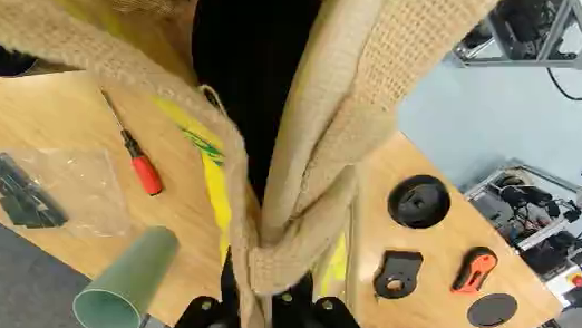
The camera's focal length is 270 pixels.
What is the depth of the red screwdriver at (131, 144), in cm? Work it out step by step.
Physical size ~ 17.0 cm
Opposite edges: (106, 93), (156, 193)
Size in pixels = sqrt((156 - 106)**2 + (193 - 93)**2) = 112 px
Distance = focal length * physical size / size in pixels = 270 * 17.0 / 112 = 41.0 cm
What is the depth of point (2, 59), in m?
0.247
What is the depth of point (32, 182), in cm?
46.9
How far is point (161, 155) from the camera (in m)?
0.438
